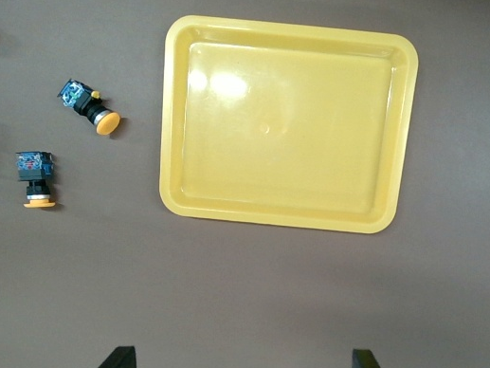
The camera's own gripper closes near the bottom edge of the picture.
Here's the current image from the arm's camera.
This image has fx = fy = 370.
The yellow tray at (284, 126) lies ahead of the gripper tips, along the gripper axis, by 0.381 metres.
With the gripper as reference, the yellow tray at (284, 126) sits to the right.
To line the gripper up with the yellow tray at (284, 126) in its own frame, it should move 0.033 metres right and 0.155 metres up.
